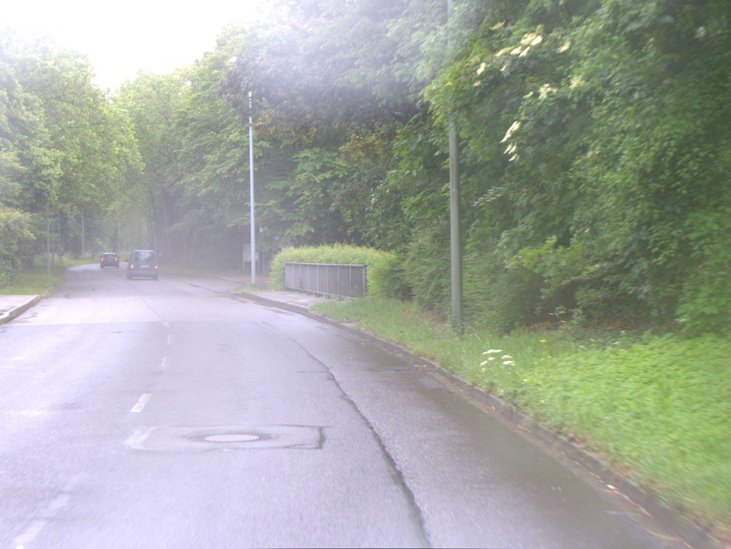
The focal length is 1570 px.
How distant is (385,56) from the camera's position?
102 feet

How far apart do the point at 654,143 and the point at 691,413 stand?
5386 mm

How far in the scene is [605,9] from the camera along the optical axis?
18.9 meters

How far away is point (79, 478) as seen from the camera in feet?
34.9

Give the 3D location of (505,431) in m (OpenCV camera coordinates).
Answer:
(1.22, 1.35, 13.63)

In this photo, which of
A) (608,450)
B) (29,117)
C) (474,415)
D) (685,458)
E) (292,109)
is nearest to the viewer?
(685,458)

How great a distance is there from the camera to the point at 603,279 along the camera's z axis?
19536 millimetres

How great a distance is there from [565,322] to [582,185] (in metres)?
3.68

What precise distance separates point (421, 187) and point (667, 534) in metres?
25.9

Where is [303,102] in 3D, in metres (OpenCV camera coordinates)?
(-1.39, -3.81, 34.90)

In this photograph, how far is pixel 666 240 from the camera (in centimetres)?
1696

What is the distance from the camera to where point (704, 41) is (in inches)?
664

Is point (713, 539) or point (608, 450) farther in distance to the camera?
point (608, 450)

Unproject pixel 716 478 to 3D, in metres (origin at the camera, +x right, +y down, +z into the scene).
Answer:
(1.98, 1.14, 8.81)

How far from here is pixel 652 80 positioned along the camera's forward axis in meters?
16.7

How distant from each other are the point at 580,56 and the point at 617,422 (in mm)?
7282

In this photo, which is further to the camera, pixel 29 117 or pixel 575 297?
pixel 29 117

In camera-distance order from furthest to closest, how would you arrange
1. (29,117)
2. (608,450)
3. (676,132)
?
(29,117), (676,132), (608,450)

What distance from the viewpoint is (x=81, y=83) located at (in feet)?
234

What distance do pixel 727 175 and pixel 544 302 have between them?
23.0 feet

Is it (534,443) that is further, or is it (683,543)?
(534,443)

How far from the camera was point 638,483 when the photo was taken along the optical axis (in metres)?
9.94

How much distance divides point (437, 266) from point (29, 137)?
39592 millimetres
